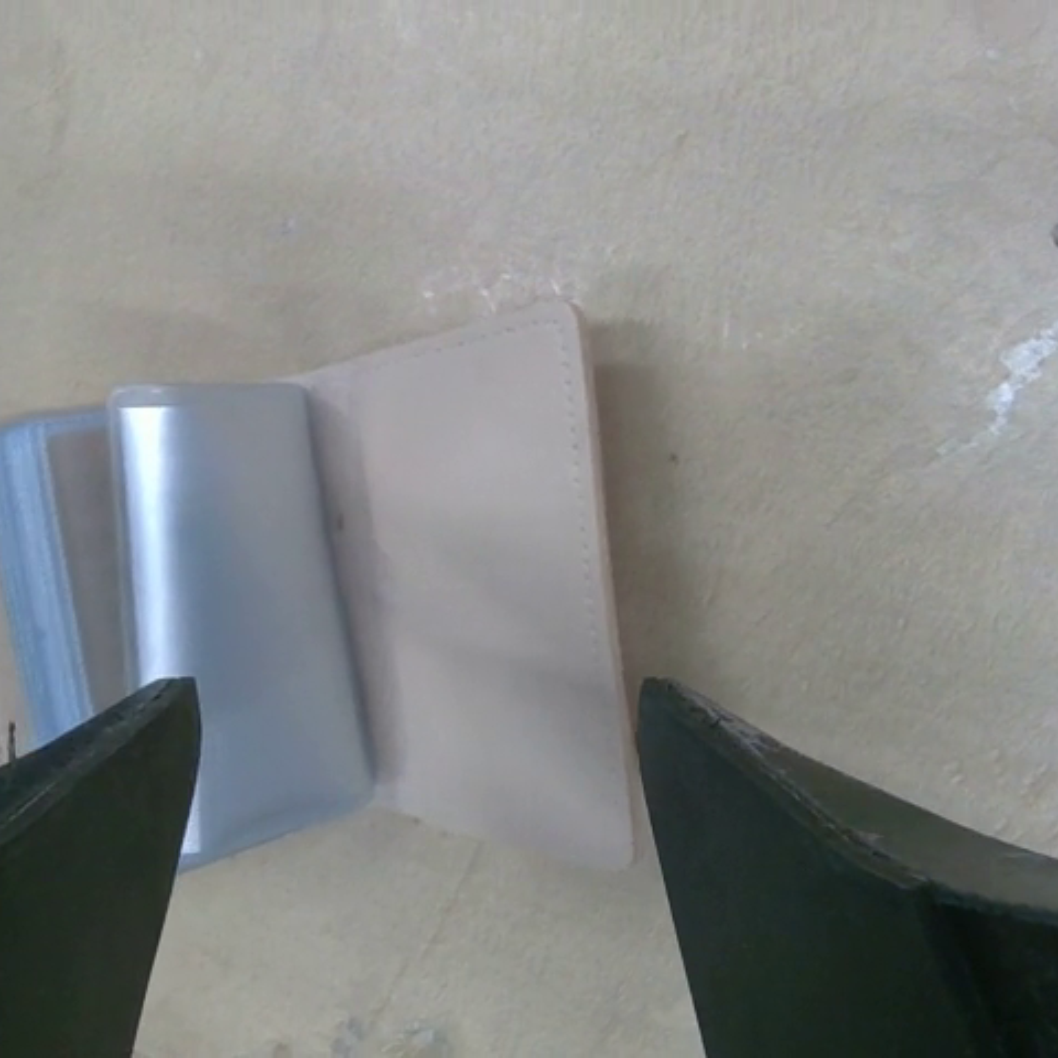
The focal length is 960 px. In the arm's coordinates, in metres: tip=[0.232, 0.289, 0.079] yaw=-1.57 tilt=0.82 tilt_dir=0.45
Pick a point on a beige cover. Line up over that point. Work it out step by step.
Beige cover: pixel (479, 574)
Where the gripper would land: (517, 653)
Error right in the picture ~ -0.008 m
Error up in the picture ~ 0.016 m
Picture right, in the arm's axes = (cos(yaw), sin(yaw)) = (cos(-1.57), sin(-1.57)) = (0.001, -1.000)
Picture up, in the arm's axes = (-sin(yaw), cos(yaw)) = (1.000, 0.001)
Move = error right * picture right + error up * picture up = -0.008 * (0.001, -1.000) + 0.016 * (1.000, 0.001) = (0.016, 0.008) m
Target = tip + move = (0.232, 0.289) + (0.016, 0.008) = (0.248, 0.297) m
Distance to move = sqrt(0.016**2 + 0.008**2) = 0.018 m
Lined up before moving (within 0.02 m)? 0.018 < 0.02, so yes
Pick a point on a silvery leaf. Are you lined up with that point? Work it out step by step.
Silvery leaf: pixel (221, 594)
Where the gripper would land: (517, 653)
Error right in the picture ~ -0.051 m
Error up in the picture ~ 0.013 m
Picture right, in the arm's axes = (cos(yaw), sin(yaw)) = (cos(-1.57), sin(-1.57)) = (0.001, -1.000)
Picture up, in the arm's axes = (-sin(yaw), cos(yaw)) = (1.000, 0.001)
Move = error right * picture right + error up * picture up = -0.051 * (0.001, -1.000) + 0.013 * (1.000, 0.001) = (0.013, 0.051) m
Target = tip + move = (0.232, 0.289) + (0.013, 0.051) = (0.245, 0.340) m
Distance to move = sqrt(0.013**2 + 0.051**2) = 0.053 m
Lined up (within 0.02 m)? 0.053 >= 0.02, so no
